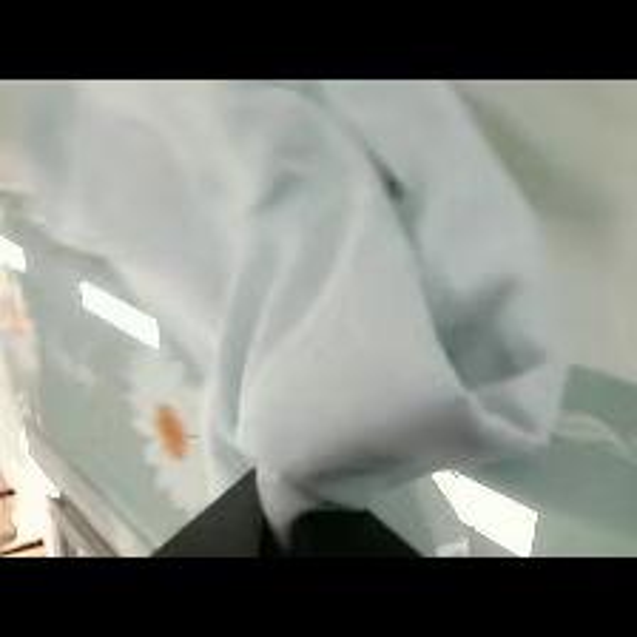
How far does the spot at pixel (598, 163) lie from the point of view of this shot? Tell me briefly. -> Maybe 17.5 cm.
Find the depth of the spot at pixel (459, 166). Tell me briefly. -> I'd say 20.7 cm.
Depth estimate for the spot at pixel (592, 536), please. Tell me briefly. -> Its depth is about 20.6 cm.
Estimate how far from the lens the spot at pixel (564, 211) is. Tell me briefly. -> Estimated at 18.7 cm.
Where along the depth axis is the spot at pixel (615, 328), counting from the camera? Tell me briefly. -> 18.4 cm.
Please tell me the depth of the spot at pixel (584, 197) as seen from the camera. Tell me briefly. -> Approximately 18.1 cm.
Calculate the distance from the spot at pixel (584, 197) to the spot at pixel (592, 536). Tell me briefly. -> I'd say 10.5 cm.
